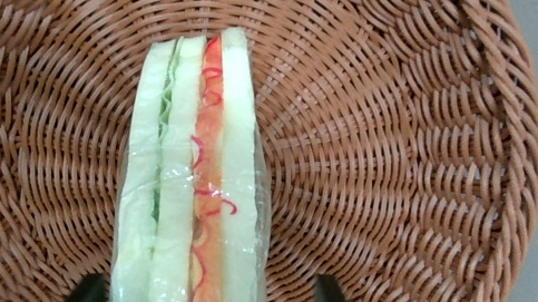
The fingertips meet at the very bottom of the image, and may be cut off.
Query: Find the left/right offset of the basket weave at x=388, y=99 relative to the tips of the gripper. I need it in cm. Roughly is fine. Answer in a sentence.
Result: The arm's lateral step to align the jaws with the basket weave at x=388, y=99 is 9 centimeters to the right.
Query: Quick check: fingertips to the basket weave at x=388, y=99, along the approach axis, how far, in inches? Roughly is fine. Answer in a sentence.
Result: Looking down the gripper's axis, the fingertips are behind the basket weave at x=388, y=99 by 3 inches.
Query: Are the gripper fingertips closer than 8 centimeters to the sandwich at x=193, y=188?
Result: Yes.
